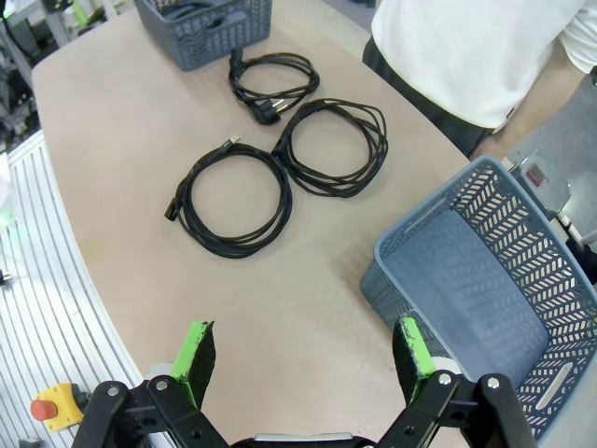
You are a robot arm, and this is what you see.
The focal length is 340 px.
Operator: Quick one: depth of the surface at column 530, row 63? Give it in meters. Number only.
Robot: 0.393
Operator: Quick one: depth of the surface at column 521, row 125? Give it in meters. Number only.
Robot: 0.521
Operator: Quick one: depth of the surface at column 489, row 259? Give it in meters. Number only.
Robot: 0.454
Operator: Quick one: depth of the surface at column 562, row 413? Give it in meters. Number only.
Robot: 0.254
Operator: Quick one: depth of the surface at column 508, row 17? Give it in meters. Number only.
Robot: 0.352
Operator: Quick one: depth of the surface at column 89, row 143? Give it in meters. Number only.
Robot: 0.503
